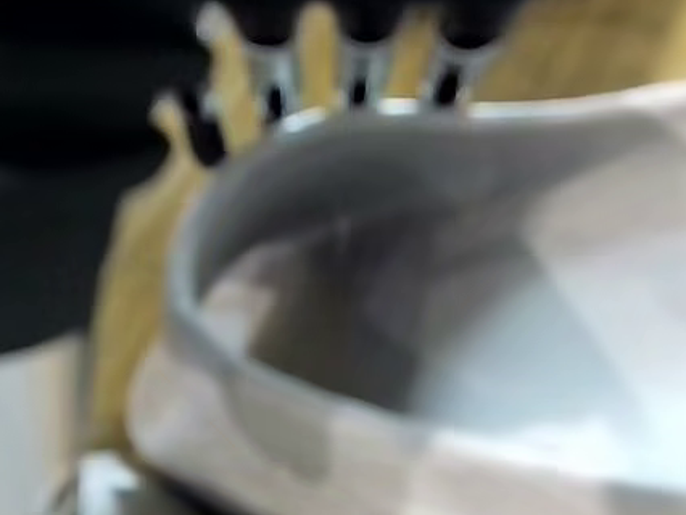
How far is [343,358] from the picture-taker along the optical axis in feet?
0.46

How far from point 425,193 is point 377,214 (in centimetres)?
1.5

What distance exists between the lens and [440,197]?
0.495 feet

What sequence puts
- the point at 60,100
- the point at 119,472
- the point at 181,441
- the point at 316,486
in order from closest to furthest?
the point at 60,100
the point at 316,486
the point at 181,441
the point at 119,472

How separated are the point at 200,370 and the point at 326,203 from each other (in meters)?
0.06

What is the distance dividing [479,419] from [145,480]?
115mm

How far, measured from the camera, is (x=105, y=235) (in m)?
0.06

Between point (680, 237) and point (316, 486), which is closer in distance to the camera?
point (316, 486)

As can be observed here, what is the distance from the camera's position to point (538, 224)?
0.15m

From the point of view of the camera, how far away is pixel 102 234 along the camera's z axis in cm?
6.3

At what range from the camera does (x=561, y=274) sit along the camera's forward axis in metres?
0.14

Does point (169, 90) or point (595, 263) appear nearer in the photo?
point (169, 90)

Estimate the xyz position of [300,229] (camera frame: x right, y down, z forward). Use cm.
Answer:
(-1.2, -0.8, 14.8)

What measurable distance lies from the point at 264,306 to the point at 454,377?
0.06 meters

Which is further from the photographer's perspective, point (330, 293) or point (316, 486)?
point (330, 293)

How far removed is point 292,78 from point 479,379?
0.09 m

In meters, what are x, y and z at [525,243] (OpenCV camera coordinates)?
(0.053, -0.004, 0.148)

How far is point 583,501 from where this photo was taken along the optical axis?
8.0 cm

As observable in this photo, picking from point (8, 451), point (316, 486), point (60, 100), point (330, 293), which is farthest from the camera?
point (330, 293)

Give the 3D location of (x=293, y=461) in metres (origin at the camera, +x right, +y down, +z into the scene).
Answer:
(-0.010, 0.040, 0.101)

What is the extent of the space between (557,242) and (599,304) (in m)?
0.02

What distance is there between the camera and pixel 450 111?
133 millimetres

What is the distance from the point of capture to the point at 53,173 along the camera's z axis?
5.2 cm
